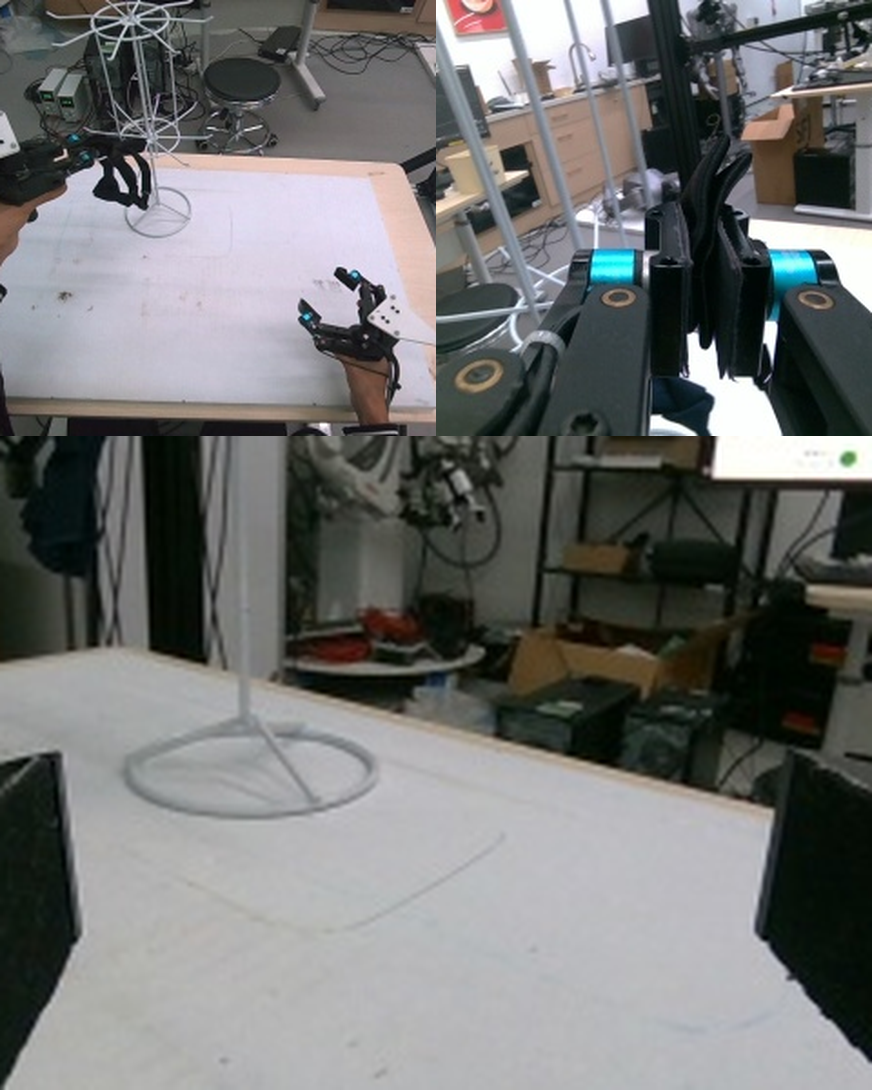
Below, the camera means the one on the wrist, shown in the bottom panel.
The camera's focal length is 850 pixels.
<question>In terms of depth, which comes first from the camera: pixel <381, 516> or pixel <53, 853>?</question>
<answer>Pixel <53, 853>.</answer>
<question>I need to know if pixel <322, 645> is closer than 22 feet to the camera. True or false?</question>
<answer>True.</answer>
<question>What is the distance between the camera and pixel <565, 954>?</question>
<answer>1.0 feet.</answer>
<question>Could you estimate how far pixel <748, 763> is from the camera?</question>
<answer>8.4 feet.</answer>
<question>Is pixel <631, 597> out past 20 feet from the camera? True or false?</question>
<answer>False.</answer>
